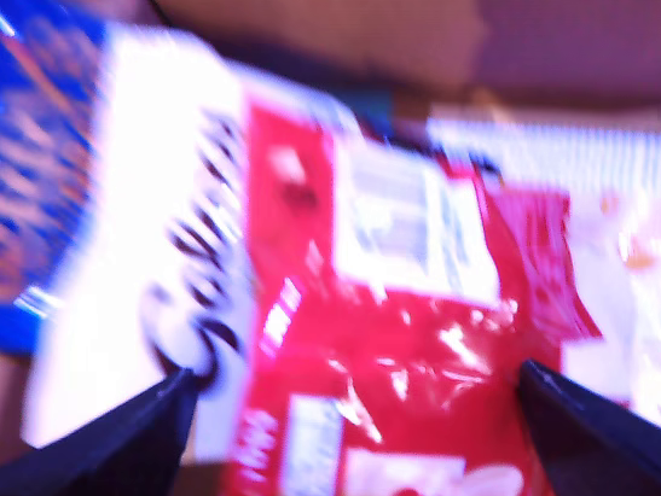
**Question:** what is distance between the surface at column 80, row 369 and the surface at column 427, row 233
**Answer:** Measured in 3D, the distance from the surface at column 80, row 369 to the surface at column 427, row 233 is 3.6 inches.

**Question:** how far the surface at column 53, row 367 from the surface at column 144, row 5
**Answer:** The straight-line distance between the surface at column 53, row 367 and the surface at column 144, row 5 is 4.6 inches.

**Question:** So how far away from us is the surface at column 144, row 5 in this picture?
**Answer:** The z-distance from the camera to the surface at column 144, row 5 is 7.1 inches.

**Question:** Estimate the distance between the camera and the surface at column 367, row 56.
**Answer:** From the viewpoint of this photo, the surface at column 367, row 56 is 7.8 inches away.

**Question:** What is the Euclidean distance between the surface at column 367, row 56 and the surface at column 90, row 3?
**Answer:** The straight-line distance between the surface at column 367, row 56 and the surface at column 90, row 3 is 3.6 inches.

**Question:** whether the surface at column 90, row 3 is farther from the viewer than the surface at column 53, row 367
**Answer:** yes

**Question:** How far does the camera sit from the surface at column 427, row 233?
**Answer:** From where the picture was taken, the surface at column 427, row 233 is about 5.1 inches away.

